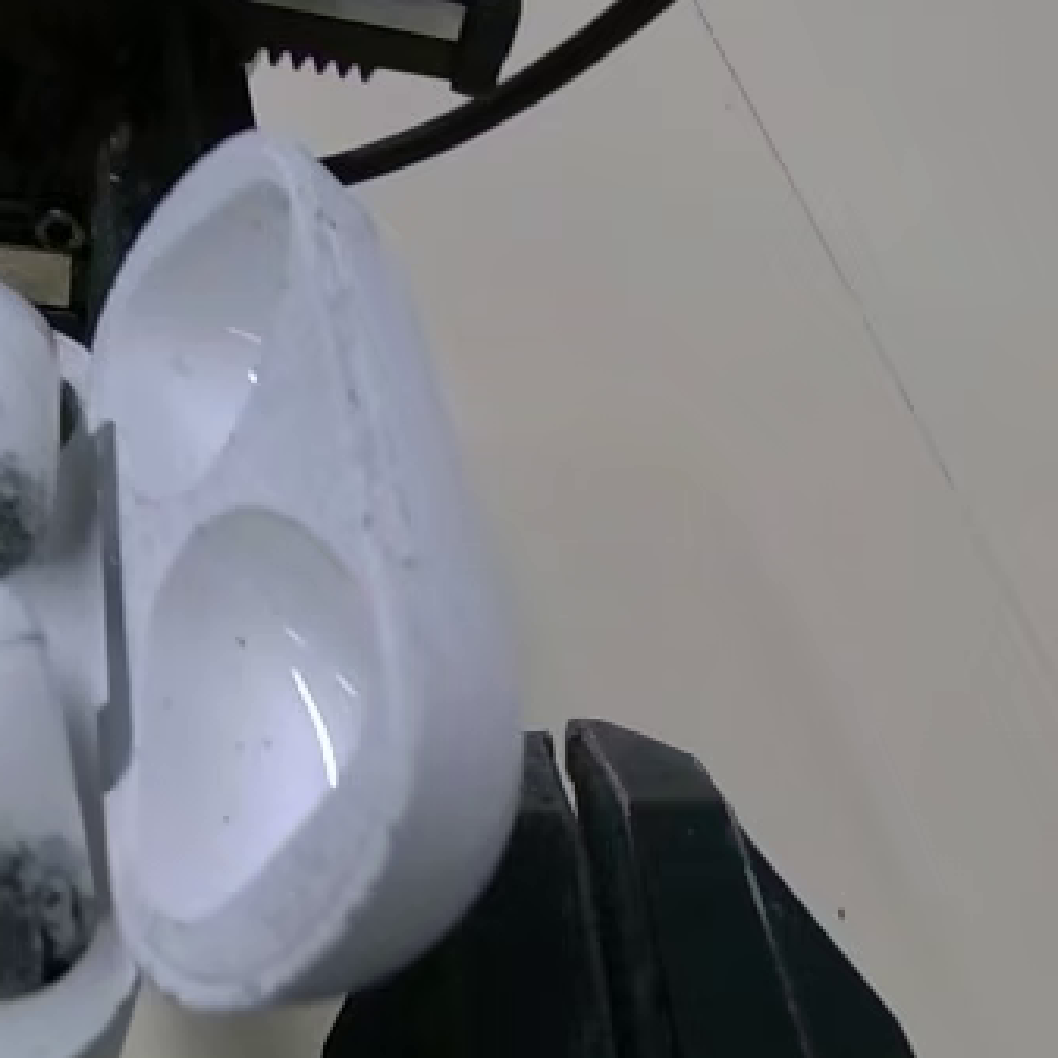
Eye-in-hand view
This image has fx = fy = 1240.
The estimated length of the lid located at (293, 582) is 44 millimetres.
